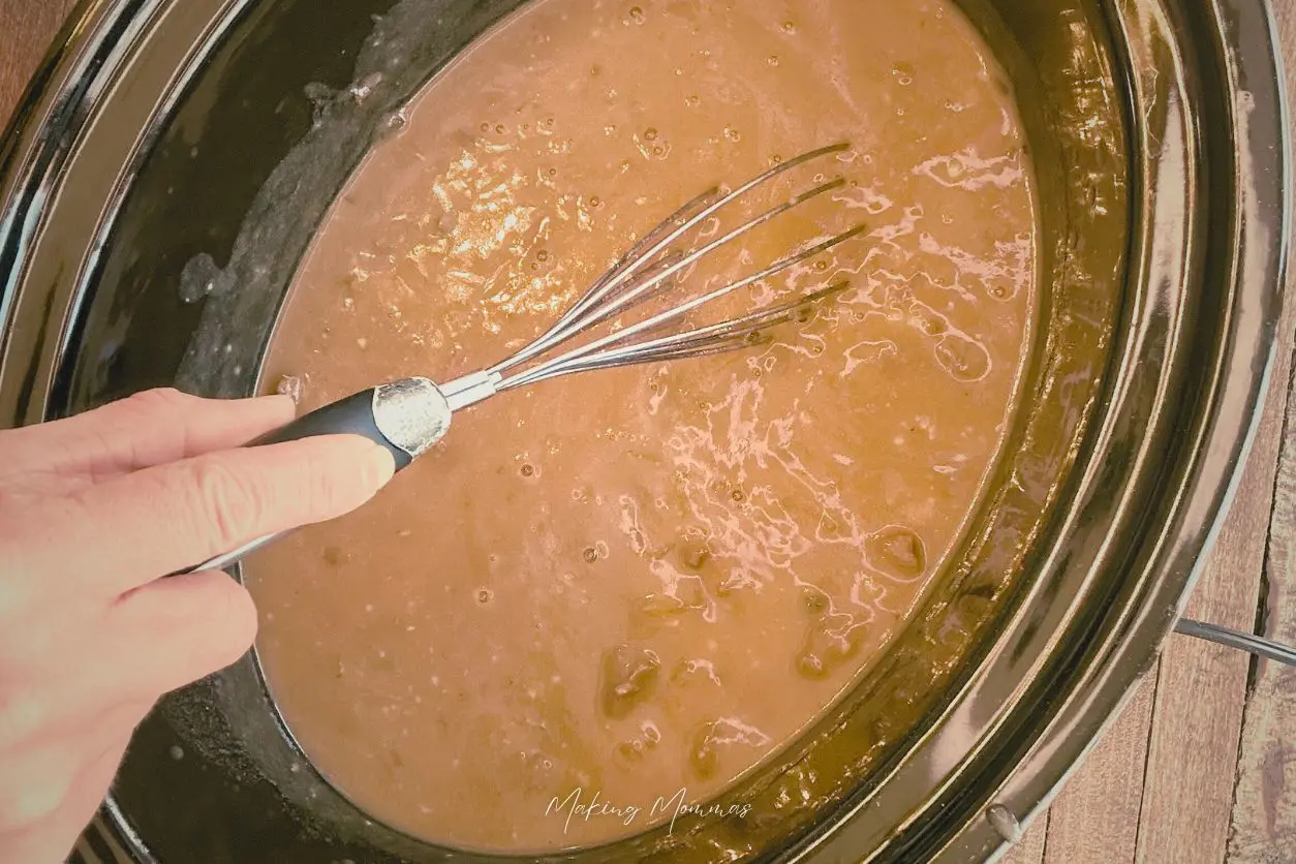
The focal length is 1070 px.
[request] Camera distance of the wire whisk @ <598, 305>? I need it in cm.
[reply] ~31.7 cm
